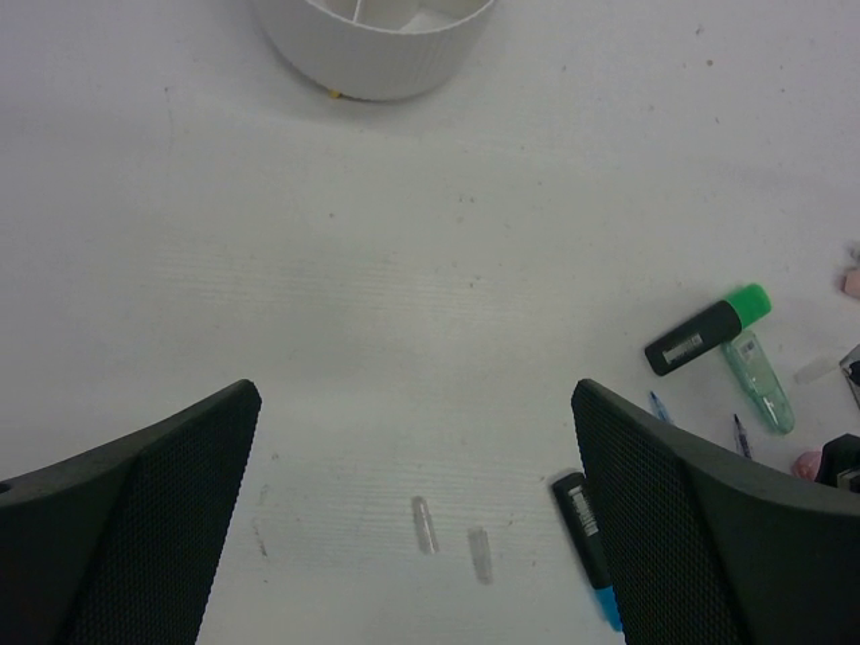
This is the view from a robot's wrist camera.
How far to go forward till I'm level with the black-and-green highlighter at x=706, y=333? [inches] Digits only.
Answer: 6.5
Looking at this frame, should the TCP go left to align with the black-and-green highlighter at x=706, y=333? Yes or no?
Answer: no
